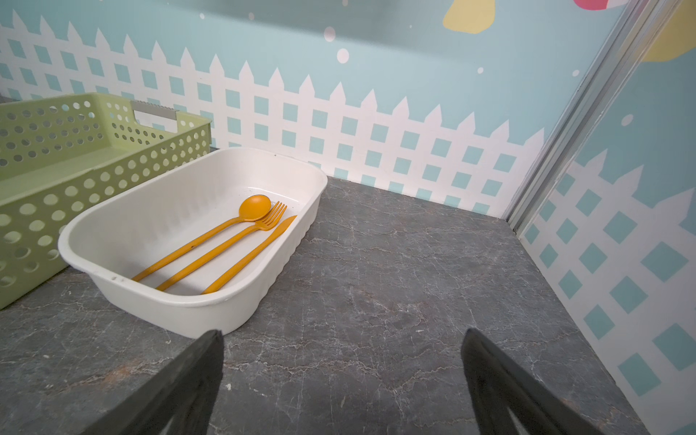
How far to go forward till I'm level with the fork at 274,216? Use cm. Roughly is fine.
Approx. 24 centimeters
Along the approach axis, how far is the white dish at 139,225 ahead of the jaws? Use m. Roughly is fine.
Approx. 0.15 meters
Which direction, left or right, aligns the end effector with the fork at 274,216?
Left
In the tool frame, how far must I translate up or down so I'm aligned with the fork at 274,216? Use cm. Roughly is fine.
7 centimeters down
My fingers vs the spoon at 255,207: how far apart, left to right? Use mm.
113 millimeters to the left
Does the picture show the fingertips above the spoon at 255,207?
No
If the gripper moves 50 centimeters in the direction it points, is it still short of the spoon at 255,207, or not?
No
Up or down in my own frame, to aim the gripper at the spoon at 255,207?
Down
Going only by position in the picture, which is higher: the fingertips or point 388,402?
The fingertips
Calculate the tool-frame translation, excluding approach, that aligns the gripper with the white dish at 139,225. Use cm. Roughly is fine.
20 centimeters to the left / 4 centimeters down
